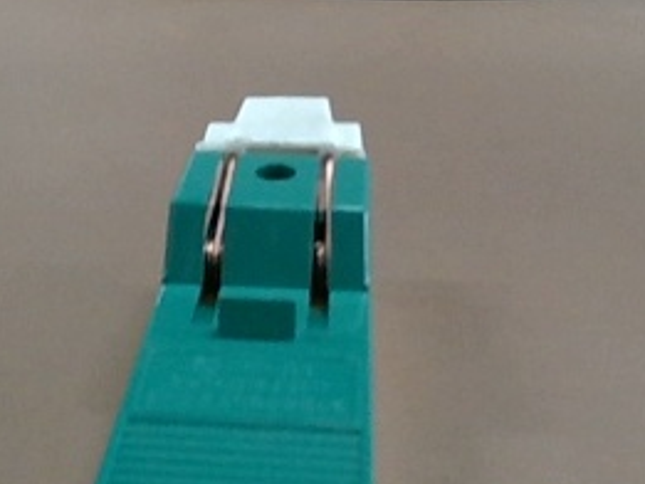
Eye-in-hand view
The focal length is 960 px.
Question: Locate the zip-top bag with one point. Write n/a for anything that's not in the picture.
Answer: n/a

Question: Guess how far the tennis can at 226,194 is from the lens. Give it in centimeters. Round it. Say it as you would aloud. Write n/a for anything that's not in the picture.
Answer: n/a

Question: What is the depth value of the switch at 245,450? Give it in centimeters. Round it. Say it as you would aloud. Write n/a for anything that's not in the picture.
Answer: fifteen centimetres

